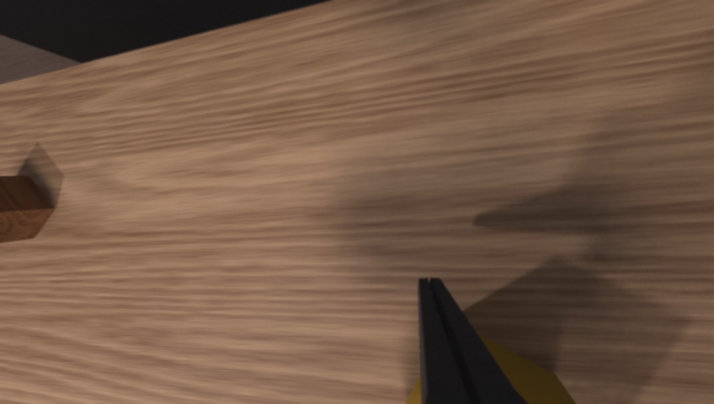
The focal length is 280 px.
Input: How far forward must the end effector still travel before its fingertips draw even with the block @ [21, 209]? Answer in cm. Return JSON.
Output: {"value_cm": 7.0}
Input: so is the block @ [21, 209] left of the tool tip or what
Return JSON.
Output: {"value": true}
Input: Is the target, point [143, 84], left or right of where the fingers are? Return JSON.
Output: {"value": "left"}
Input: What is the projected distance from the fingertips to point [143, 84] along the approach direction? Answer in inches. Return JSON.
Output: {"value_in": 3.9}
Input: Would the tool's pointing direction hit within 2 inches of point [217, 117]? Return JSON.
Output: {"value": false}
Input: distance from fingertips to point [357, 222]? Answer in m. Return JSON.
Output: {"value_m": 0.045}
